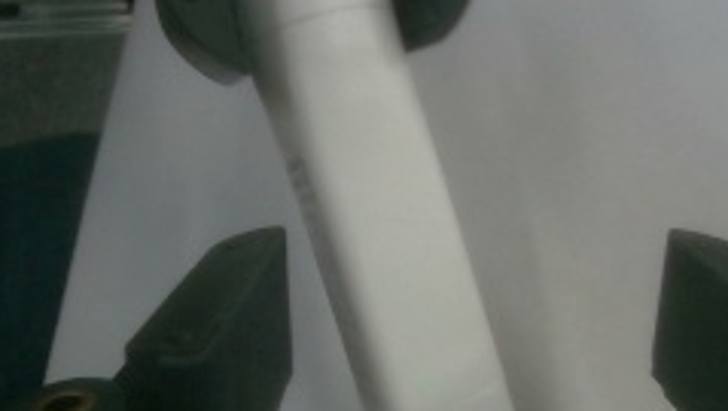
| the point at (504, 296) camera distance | 15.2 cm |
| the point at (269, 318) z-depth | 8.7 cm |
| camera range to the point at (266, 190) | 17.4 cm |
